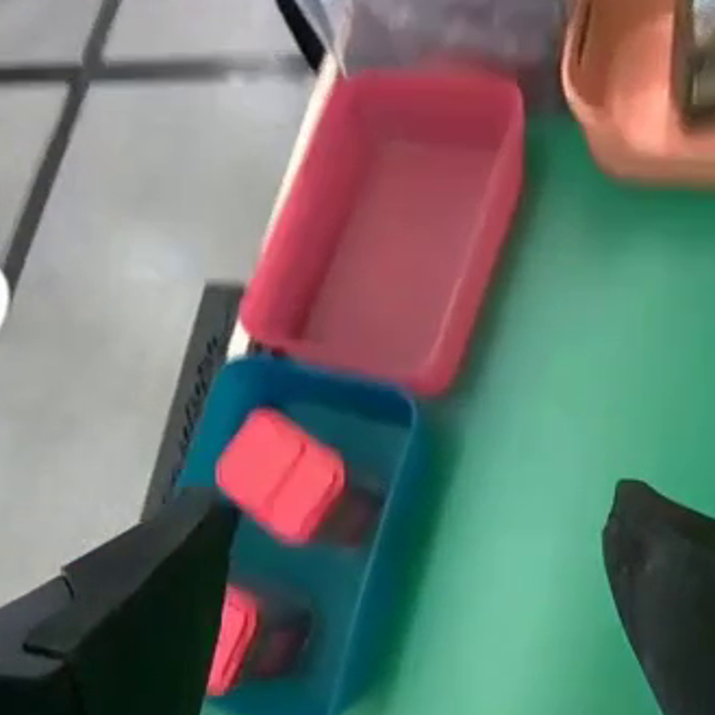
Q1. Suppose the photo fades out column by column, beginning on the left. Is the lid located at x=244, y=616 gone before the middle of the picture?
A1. yes

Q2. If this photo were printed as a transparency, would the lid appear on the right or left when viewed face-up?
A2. left

